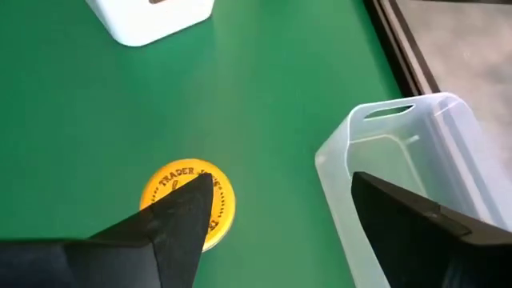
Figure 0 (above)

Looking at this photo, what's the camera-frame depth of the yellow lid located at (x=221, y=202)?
138 mm
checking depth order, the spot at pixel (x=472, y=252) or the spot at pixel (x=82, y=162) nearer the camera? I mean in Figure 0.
the spot at pixel (x=472, y=252)
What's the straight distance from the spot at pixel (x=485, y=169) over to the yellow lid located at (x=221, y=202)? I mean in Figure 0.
255 mm
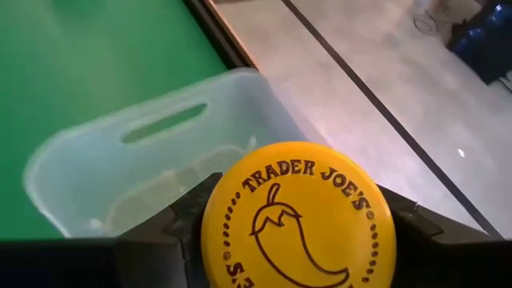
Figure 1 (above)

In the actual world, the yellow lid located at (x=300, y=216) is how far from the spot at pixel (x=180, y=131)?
133 mm
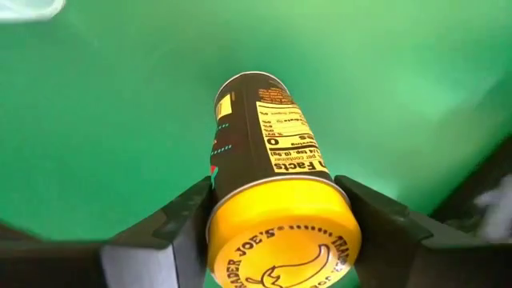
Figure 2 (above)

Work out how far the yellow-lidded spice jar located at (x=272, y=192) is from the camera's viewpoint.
73 mm
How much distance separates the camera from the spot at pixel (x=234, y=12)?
180 mm
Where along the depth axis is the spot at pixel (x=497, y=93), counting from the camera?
182 mm
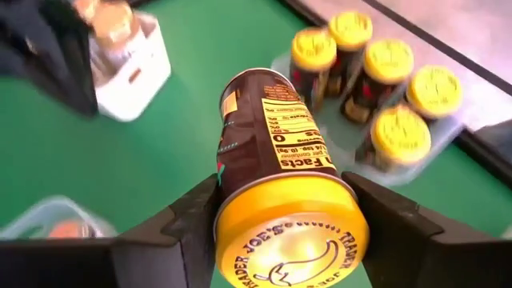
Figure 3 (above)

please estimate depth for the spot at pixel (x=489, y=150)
341 mm
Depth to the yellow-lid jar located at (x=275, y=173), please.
81 mm
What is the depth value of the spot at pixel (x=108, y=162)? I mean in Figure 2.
234 mm
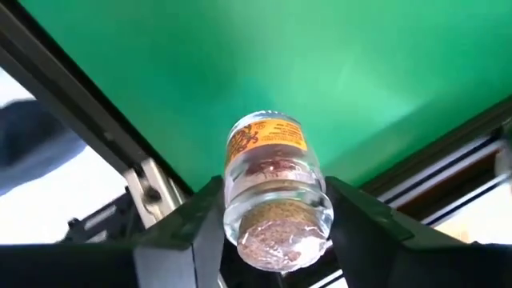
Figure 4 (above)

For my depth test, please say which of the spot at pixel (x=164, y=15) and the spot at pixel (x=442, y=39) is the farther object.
the spot at pixel (x=442, y=39)
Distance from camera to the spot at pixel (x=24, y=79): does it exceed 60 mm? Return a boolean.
true
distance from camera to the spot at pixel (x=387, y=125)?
177 mm
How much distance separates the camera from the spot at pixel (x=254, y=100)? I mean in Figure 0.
294 mm
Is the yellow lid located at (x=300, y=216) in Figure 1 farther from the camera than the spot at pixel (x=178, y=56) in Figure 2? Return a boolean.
false
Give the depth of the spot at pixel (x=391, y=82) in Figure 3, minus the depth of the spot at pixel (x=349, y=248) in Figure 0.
37 mm
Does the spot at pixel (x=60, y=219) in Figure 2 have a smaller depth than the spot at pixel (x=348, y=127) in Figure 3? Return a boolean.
true
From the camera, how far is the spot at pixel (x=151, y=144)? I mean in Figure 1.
176 mm
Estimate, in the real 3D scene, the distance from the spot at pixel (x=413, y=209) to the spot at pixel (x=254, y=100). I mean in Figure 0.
237 mm
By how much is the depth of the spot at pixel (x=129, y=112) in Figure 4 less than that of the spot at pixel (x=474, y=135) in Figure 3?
213 mm
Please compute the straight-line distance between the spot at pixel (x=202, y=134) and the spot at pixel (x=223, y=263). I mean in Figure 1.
141 mm
